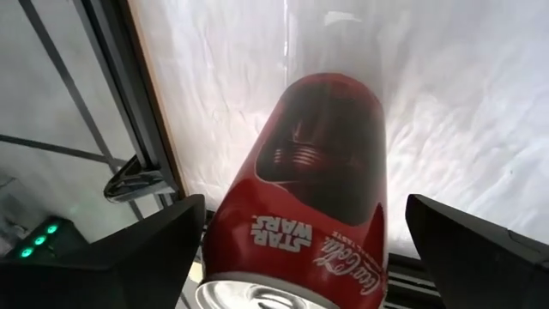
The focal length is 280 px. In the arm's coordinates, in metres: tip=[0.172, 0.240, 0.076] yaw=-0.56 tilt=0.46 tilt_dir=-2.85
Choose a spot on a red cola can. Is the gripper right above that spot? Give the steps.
Red cola can: at (319, 163)
Going straight down, the gripper lands at: (302, 205)
Offset right in the image: about 0.004 m
Offset up in the image: about 0.018 m
Image right, in the arm's axes = (cos(yaw), sin(yaw)) = (cos(-0.56), sin(-0.56)) = (0.847, -0.531)
Image up, in the arm's axes = (-sin(yaw), cos(yaw)) = (0.531, 0.847)
Move = offset right * image right + offset up * image up = 0.004 * (0.847, -0.531) + 0.018 * (0.531, 0.847) = (0.013, 0.013) m
Goal = tip + move = (0.172, 0.240) + (0.013, 0.013) = (0.185, 0.253) m
Length of the move = sqrt(0.013^2 + 0.013^2) = 0.018 m
Lined up (within 0.02 m)? 0.018 < 0.02, so yes
